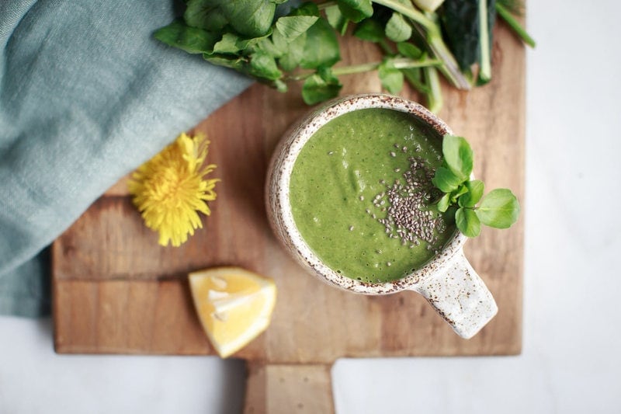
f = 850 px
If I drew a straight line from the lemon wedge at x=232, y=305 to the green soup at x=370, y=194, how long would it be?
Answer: That's roughly 4.0 inches.
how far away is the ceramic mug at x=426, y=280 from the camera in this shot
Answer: 15.8 inches from the camera.
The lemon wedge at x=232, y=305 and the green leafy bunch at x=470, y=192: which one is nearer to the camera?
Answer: The green leafy bunch is the nearer one.
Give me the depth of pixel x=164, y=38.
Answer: Somewhere near 16.3 inches.
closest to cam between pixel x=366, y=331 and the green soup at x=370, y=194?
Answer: Closer: the green soup at x=370, y=194
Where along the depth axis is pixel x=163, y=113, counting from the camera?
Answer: Depth: 17.3 inches.
